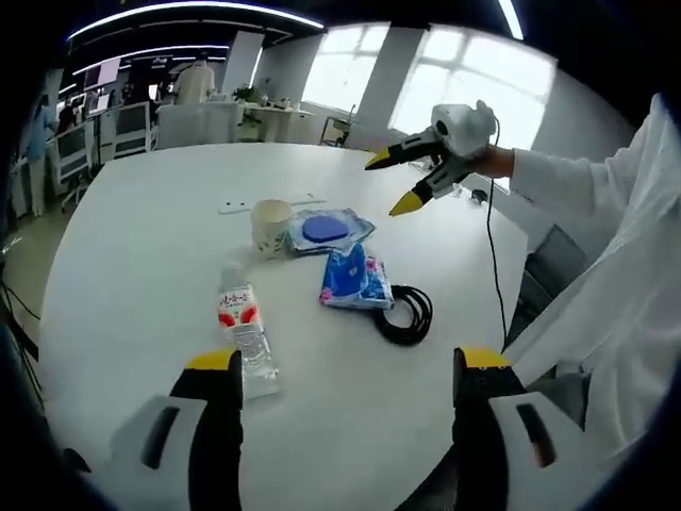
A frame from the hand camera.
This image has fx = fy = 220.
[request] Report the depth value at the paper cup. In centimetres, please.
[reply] 33.8 cm
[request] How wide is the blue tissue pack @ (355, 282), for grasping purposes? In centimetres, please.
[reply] 10.7 cm
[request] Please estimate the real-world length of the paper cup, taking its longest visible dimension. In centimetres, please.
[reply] 10.0 cm
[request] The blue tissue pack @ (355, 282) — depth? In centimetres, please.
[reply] 35.4 cm
